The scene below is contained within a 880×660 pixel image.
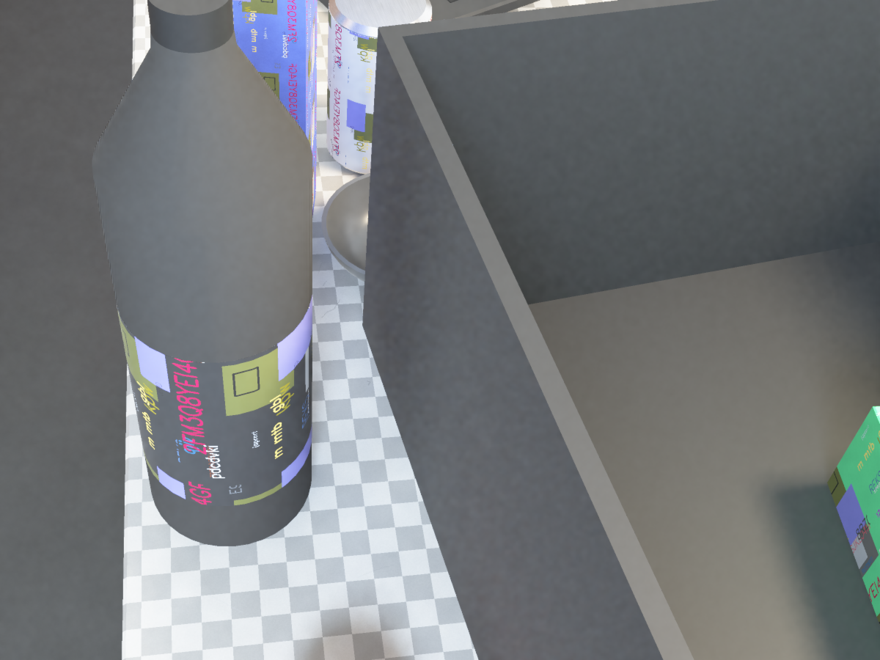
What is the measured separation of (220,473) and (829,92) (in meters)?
0.41

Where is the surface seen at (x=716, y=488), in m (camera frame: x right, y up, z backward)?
(0.157, -0.090, -0.674)

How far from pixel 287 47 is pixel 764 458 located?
358 millimetres

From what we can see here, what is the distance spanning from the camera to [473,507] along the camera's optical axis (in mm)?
555

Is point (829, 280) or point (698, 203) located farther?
point (829, 280)

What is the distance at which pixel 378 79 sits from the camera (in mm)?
587

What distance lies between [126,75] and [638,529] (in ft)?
5.53

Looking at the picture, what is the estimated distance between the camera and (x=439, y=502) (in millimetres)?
619

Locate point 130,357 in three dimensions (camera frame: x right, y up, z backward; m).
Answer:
(-0.141, -0.013, -0.539)

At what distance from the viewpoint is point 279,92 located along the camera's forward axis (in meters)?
0.66

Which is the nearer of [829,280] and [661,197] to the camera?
[661,197]

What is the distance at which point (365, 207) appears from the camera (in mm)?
786

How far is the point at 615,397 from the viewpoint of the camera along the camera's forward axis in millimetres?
712

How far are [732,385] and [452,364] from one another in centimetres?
25.0

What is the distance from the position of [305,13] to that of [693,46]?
20.6cm

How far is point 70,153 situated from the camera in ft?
6.41

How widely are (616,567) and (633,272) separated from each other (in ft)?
1.29

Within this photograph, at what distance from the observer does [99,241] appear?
6.004ft

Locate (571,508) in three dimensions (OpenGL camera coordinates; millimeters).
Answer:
(47, -64, -424)

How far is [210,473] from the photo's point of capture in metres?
0.57
